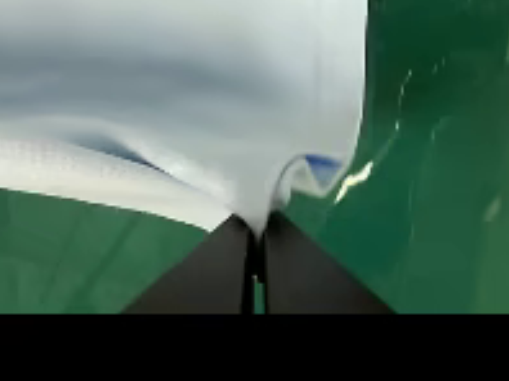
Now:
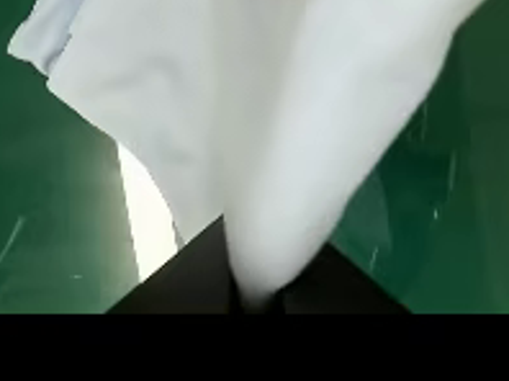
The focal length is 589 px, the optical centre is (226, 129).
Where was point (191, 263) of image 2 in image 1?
on the gripper
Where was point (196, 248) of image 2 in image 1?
on the gripper
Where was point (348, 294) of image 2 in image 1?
on the gripper
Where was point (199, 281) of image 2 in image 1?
on the gripper
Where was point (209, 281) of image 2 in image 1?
on the gripper
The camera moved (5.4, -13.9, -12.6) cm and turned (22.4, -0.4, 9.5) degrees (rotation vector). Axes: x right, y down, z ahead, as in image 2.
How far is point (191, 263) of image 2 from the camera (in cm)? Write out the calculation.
Same point in image 1: it moves with the camera, so can't triangulate
Estimated depth ≈ 12.6 cm
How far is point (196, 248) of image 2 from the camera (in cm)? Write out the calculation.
Same point in image 1: it moves with the camera, so can't triangulate
Estimated depth ≈ 13.3 cm
